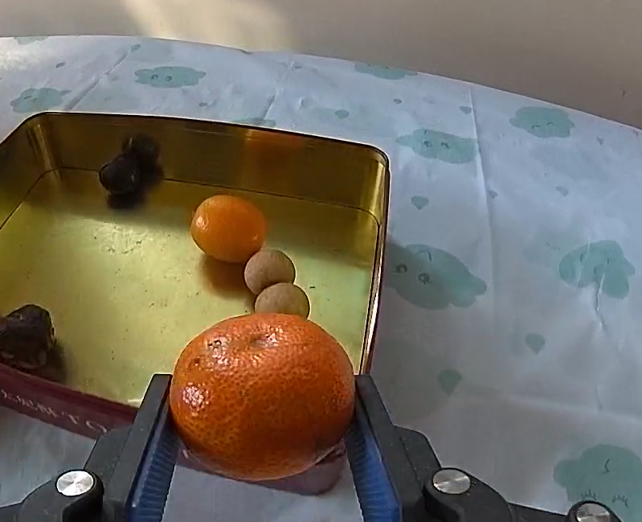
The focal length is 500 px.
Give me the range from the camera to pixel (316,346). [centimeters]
roughly 10.4 centimeters
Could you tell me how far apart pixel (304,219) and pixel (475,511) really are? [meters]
roughly 0.238 meters
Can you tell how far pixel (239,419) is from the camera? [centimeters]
roughly 9.3 centimeters
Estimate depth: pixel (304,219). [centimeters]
roughly 29.7 centimeters
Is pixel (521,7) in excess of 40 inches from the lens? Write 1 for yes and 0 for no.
0
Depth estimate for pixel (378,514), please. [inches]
roughly 3.2 inches
